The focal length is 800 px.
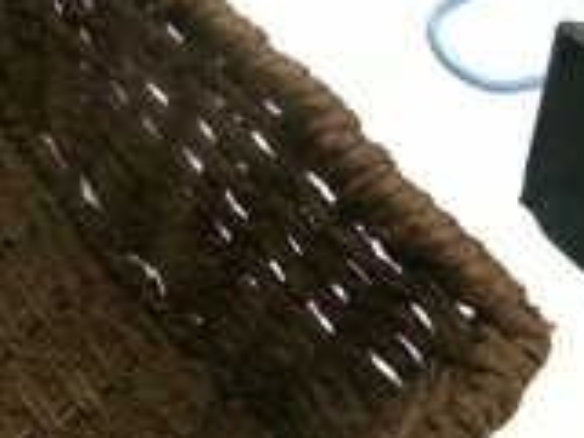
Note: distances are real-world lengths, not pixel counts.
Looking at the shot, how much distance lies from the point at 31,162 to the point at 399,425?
0.504 feet

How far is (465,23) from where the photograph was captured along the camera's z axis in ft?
1.107

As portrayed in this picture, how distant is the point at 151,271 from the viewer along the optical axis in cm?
22.9

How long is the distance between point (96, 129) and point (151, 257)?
0.137ft

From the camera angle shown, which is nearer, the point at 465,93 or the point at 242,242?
the point at 242,242

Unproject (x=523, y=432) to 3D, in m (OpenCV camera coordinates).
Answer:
(0.068, 0.063, 0.256)

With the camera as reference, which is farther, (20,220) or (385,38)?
(385,38)

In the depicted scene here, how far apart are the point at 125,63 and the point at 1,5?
0.060m

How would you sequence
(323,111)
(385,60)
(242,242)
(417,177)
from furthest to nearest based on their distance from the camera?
(385,60) > (417,177) > (242,242) > (323,111)

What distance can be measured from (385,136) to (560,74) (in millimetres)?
200

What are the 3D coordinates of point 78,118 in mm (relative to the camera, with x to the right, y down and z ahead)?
(-58, -27, 208)

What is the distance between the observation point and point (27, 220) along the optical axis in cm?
23.5

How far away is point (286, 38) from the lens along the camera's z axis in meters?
0.308

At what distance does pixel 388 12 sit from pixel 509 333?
0.227 metres

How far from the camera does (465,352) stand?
13.2cm

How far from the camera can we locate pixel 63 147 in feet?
0.753

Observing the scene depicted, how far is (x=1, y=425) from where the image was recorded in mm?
207

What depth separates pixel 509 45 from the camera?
1.108ft

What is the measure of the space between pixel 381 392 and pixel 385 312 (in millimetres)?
23

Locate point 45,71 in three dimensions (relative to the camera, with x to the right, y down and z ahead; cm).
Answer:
(-6.8, -4.1, 20.9)

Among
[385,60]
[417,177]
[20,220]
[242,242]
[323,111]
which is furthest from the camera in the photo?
[385,60]

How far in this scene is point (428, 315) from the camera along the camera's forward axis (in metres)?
0.141
